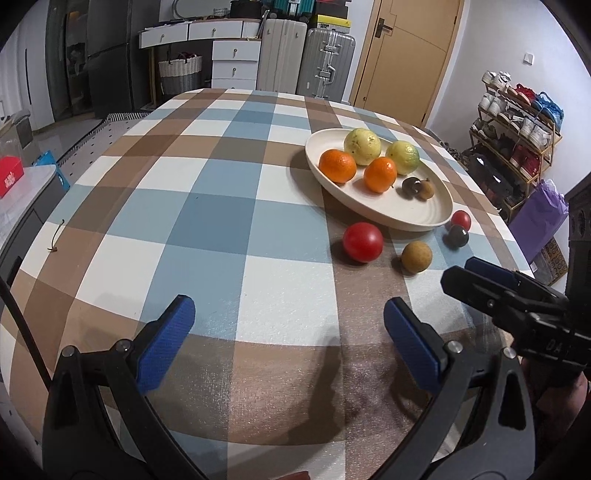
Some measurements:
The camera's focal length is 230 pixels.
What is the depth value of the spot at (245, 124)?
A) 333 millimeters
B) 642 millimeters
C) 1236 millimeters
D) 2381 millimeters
A)

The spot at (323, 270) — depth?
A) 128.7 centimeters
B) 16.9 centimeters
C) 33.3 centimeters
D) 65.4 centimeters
B)

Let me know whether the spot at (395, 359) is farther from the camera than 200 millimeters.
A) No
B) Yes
A)

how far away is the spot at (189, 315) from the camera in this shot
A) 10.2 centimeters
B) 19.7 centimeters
A)

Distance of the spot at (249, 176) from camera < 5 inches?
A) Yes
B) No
B)

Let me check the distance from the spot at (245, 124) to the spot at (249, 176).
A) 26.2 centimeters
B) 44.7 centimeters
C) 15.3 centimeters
C)

